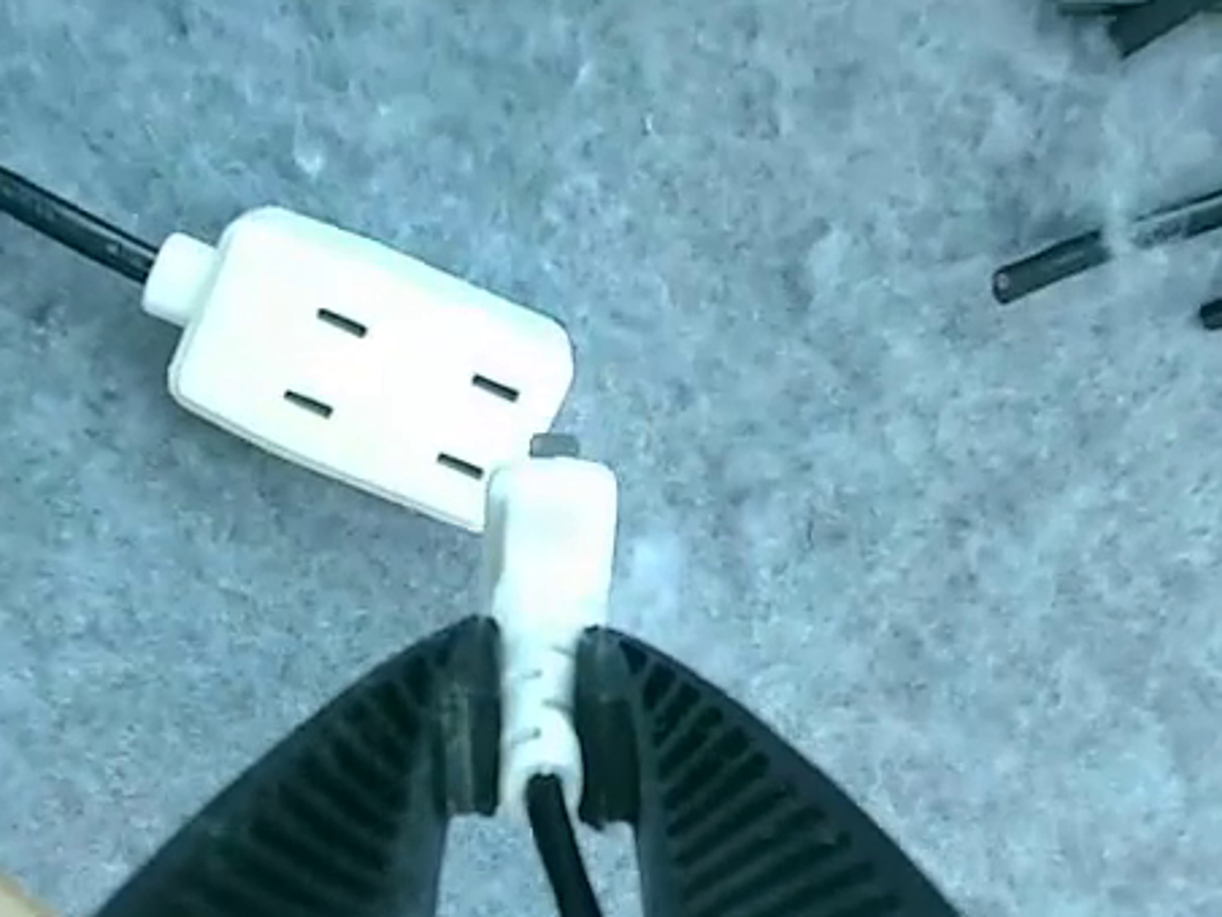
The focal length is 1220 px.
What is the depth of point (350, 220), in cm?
17.9
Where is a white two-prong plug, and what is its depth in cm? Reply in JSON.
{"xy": [547, 547], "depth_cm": 13.4}
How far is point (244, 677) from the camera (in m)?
0.20
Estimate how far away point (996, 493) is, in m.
0.19
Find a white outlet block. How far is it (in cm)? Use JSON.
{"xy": [369, 366], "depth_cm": 16.7}
